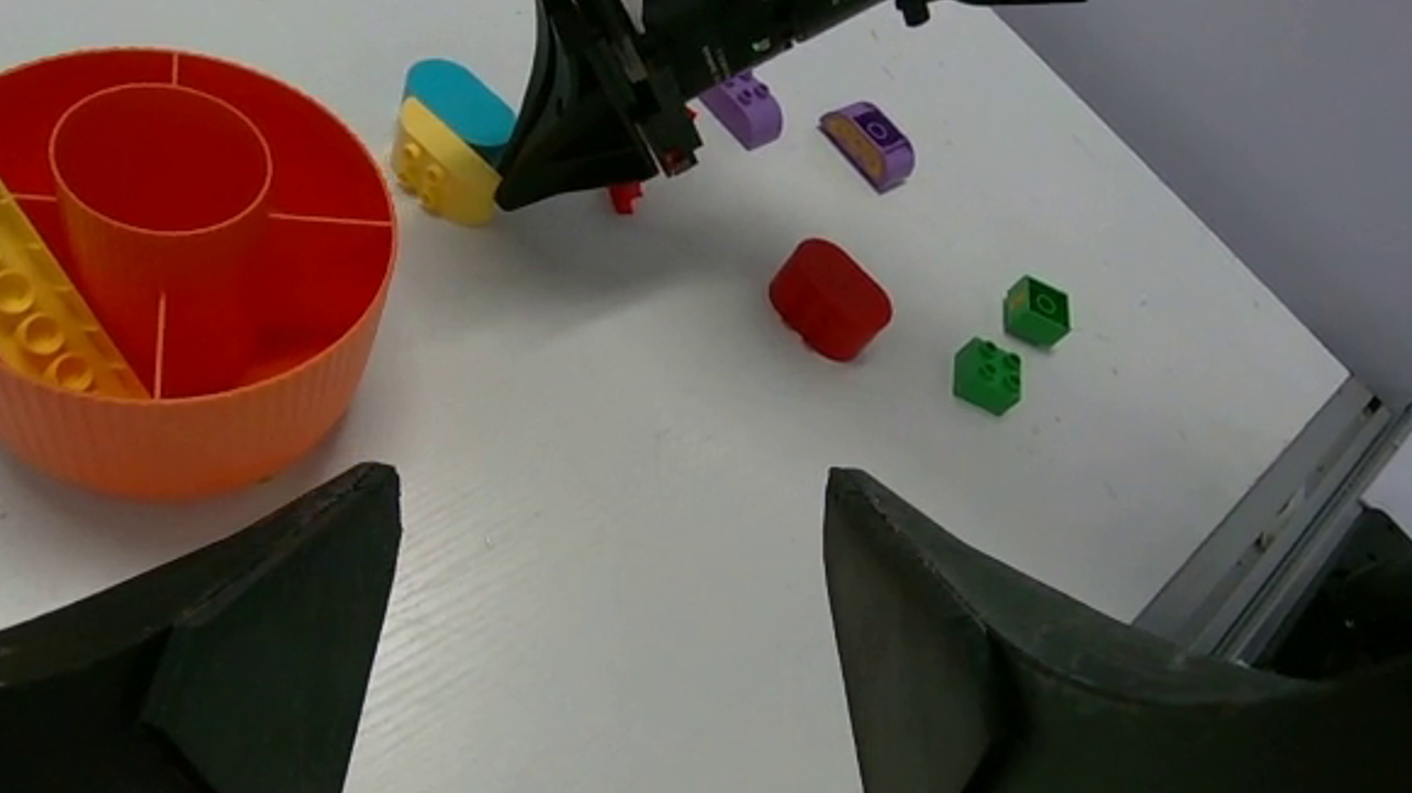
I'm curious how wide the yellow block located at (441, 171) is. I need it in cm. 3.5 cm
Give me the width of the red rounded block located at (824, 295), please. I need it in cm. 6.0 cm
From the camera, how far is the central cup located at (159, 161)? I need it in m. 0.316 m
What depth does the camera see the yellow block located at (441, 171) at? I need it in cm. 45.6 cm
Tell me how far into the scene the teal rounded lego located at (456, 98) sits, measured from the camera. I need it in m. 0.475 m
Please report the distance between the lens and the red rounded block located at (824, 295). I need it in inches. 19.6 in
